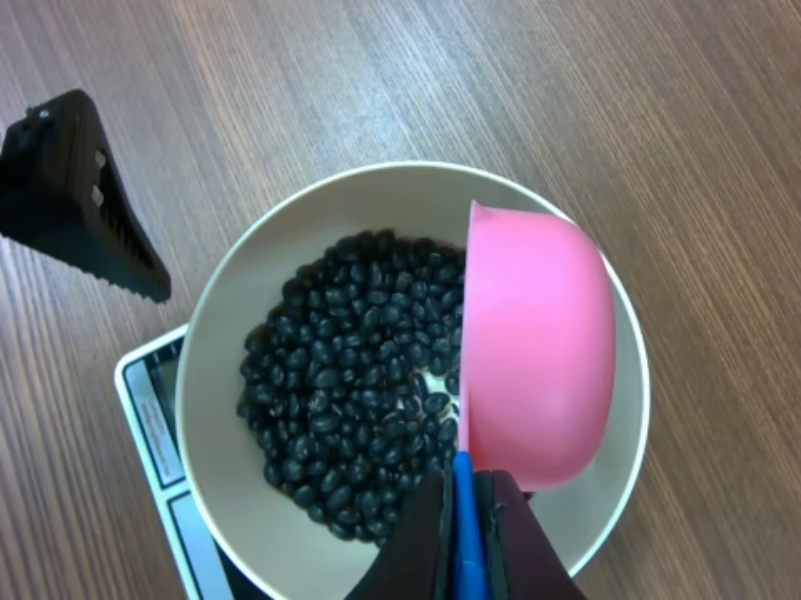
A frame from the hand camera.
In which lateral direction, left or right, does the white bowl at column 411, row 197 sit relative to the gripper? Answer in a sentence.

For the white bowl at column 411, row 197, it's left.

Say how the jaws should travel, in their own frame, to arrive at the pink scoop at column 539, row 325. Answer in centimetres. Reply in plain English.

2 centimeters to the right, 1 centimeter up and 4 centimeters forward in the gripper frame.

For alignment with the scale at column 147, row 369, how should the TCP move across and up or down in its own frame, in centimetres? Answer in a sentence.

To line the gripper up with the scale at column 147, row 369 in its own frame, it should move 17 centimeters to the left and 8 centimeters down.

